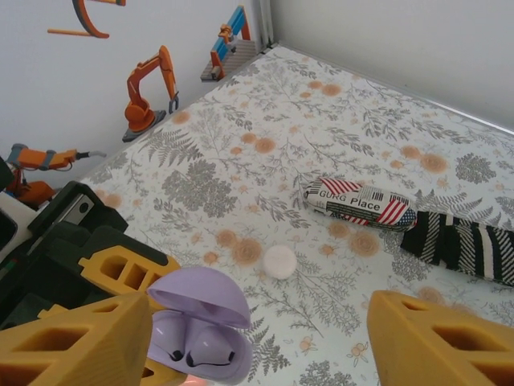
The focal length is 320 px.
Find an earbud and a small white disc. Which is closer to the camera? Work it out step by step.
Earbud: pixel (211, 349), depth ≈ 12.1 cm
Small white disc: pixel (279, 259), depth ≈ 44.5 cm
Comparison: 12.1 < 44.5
Closer: earbud
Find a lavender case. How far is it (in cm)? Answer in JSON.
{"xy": [202, 299], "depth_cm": 12.3}
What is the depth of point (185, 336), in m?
0.131
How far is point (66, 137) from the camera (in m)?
0.645
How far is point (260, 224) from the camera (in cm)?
50.7
